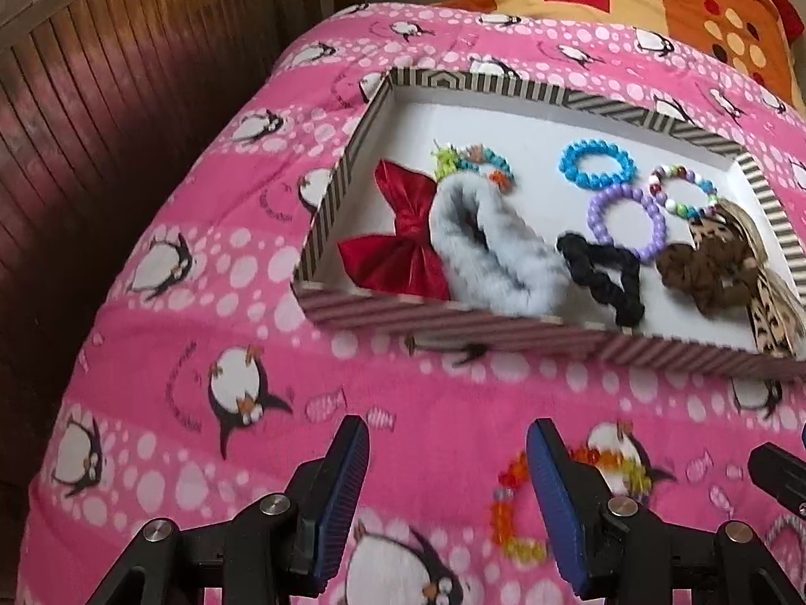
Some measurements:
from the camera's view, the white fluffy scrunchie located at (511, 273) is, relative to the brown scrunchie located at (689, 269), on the left.
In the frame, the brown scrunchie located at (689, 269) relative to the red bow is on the right.
